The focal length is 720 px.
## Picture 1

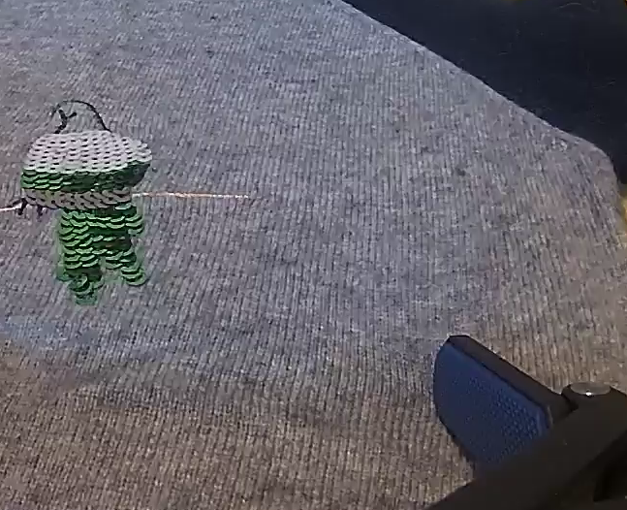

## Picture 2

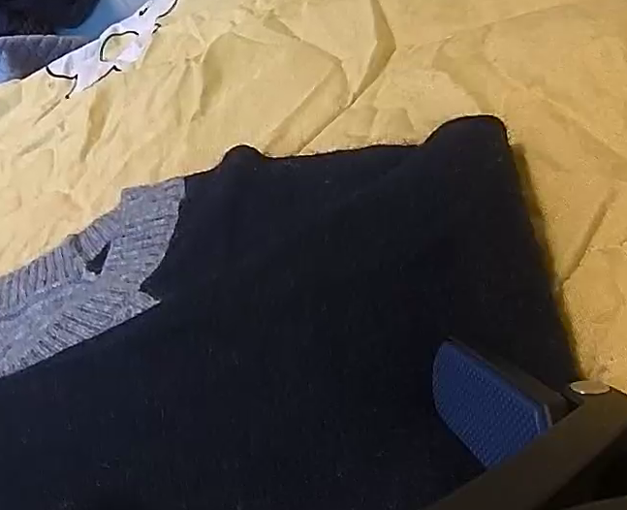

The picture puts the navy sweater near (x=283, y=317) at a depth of 0.183 m.
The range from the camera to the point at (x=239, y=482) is 0.143 m.
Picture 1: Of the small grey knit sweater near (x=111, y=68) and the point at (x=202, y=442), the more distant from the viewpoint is the small grey knit sweater near (x=111, y=68).
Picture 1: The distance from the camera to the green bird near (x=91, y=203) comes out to 0.174 m.
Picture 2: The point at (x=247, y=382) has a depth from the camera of 0.174 m.
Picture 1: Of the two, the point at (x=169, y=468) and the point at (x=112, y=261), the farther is the point at (x=112, y=261).
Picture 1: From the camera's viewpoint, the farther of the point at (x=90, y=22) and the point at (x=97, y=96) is the point at (x=90, y=22).
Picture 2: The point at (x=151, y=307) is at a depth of 0.216 m.
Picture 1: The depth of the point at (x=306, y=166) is 0.194 m.
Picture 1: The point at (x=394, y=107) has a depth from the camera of 0.220 m.
